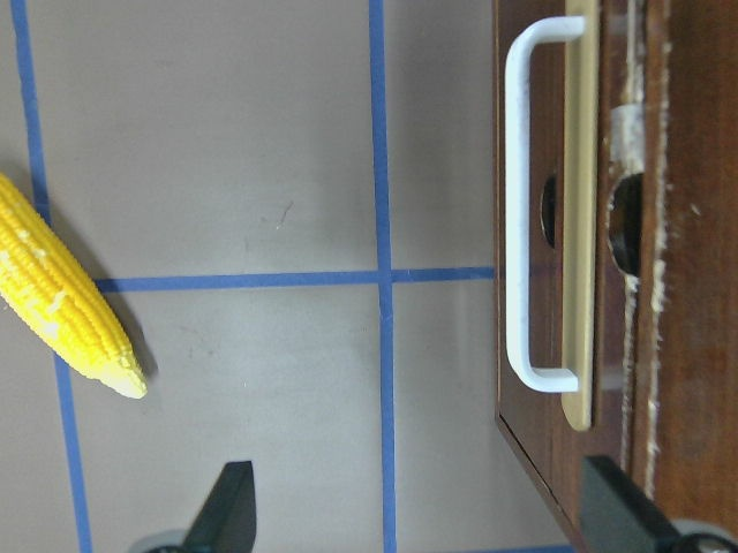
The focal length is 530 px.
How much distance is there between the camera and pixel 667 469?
203 millimetres

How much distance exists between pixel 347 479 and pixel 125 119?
0.318 m

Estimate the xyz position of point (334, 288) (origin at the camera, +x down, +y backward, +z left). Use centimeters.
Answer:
(0.7, -40.1, 2.8)

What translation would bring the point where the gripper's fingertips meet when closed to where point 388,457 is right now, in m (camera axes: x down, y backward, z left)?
(0.086, -0.268, 0.000)

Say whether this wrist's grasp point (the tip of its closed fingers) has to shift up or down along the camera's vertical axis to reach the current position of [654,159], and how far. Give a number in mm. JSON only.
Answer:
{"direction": "up", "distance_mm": 99}

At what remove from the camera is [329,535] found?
43.8 cm

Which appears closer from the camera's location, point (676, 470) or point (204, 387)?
point (676, 470)

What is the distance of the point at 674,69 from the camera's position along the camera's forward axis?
178mm

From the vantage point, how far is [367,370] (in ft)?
1.358

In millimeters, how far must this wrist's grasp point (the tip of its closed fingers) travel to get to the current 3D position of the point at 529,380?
108

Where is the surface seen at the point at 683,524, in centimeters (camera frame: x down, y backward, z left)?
(9.6, -20.8, -12.1)

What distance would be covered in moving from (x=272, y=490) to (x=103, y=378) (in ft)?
0.517

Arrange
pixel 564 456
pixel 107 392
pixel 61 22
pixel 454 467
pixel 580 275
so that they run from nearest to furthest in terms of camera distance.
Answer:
pixel 580 275 < pixel 564 456 < pixel 61 22 < pixel 107 392 < pixel 454 467

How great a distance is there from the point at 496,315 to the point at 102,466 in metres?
0.327

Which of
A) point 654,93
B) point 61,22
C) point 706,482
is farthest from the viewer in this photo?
point 61,22

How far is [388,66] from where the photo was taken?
0.374 meters

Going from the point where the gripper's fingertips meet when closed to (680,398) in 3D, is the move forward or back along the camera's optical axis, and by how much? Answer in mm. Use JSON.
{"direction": "forward", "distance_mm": 38}

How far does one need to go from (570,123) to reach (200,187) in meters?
0.254

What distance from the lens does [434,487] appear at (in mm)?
435

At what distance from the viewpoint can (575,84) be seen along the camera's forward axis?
0.235 metres

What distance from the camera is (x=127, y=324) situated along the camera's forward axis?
39.8 cm

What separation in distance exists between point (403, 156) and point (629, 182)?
202 mm

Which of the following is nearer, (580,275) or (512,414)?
(580,275)

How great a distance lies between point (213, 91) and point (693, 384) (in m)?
0.333

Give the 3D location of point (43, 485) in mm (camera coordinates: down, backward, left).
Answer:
(162, -416, 257)

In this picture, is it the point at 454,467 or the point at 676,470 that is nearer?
the point at 676,470

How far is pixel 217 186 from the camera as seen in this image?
0.383 meters
